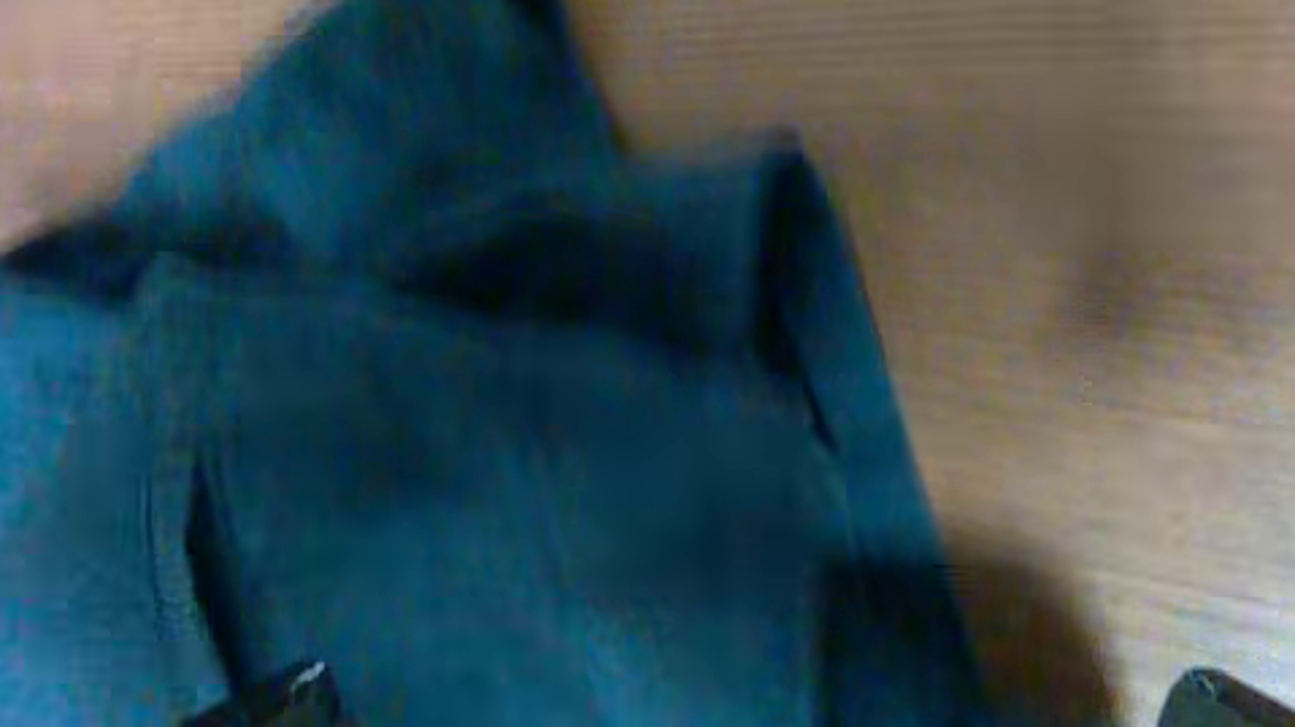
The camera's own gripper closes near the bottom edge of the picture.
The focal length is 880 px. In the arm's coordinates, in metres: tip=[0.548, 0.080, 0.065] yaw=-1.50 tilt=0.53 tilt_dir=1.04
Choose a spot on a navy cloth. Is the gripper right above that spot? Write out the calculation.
Navy cloth: at (425, 409)
Going straight down, the gripper lands at: (917, 540)
Offset right in the image: about -0.090 m
Offset up in the image: about 0.020 m
Image right, in the arm's axes = (cos(yaw), sin(yaw)) = (cos(-1.50), sin(-1.50)) = (0.071, -0.997)
Image up, in the arm's axes = (-sin(yaw), cos(yaw)) = (0.997, 0.071)
Move = offset right * image right + offset up * image up = -0.090 * (0.071, -0.997) + 0.020 * (0.997, 0.071) = (0.014, 0.091) m
Target = tip + move = (0.548, 0.080) + (0.014, 0.091) = (0.562, 0.171) m
Length of the move = sqrt(0.014^2 + 0.091^2) = 0.092 m
Lined up (within 0.02 m)? 0.092 >= 0.02, so no
